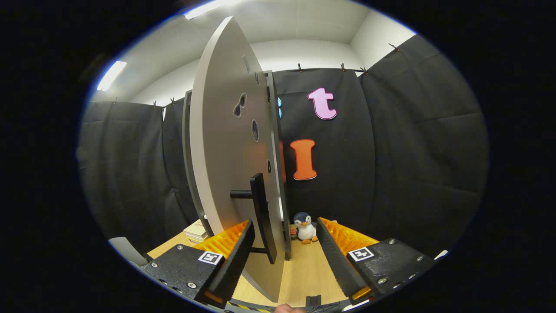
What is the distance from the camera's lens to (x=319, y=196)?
3.283 ft

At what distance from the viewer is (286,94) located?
100.3 centimetres

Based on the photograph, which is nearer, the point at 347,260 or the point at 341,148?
the point at 347,260

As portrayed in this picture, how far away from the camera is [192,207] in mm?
1049

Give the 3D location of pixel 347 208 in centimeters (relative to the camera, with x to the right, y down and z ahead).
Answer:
(51.0, 41.0, 96.7)

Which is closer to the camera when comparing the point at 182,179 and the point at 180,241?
the point at 180,241

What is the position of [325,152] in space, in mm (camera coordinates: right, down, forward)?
(315, -81, 981)

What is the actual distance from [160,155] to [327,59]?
199.7 cm

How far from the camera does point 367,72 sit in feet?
2.67

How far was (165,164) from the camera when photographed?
3.453 feet

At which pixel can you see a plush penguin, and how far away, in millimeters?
[305, 227], 698 millimeters

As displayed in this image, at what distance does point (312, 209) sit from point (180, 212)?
1.23 m

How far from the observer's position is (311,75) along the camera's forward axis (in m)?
0.96

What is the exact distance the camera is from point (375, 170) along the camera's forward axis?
0.93 metres

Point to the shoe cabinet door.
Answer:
(226,143)

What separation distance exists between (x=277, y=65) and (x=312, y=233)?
5.338ft

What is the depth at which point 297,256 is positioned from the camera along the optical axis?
22.16 inches

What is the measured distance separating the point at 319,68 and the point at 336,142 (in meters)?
0.77

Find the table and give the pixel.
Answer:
(304, 274)

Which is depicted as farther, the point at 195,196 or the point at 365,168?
the point at 365,168
